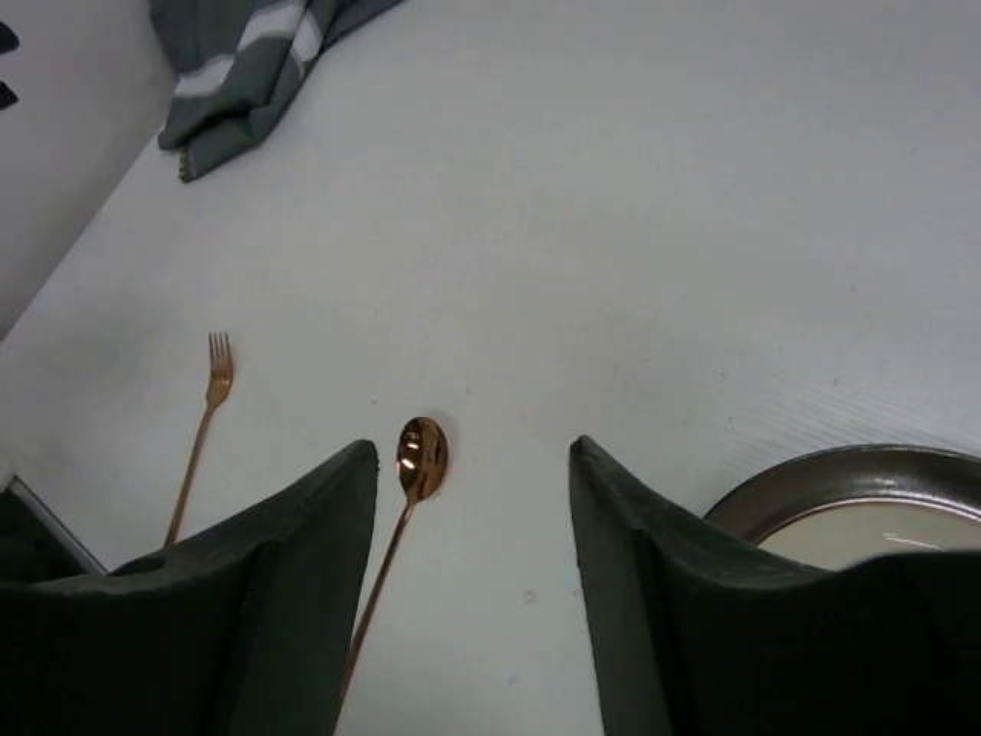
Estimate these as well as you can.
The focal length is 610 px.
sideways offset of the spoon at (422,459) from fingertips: Left: 39 mm.
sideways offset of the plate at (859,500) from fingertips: Right: 186 mm.
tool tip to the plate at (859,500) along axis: 60 mm.
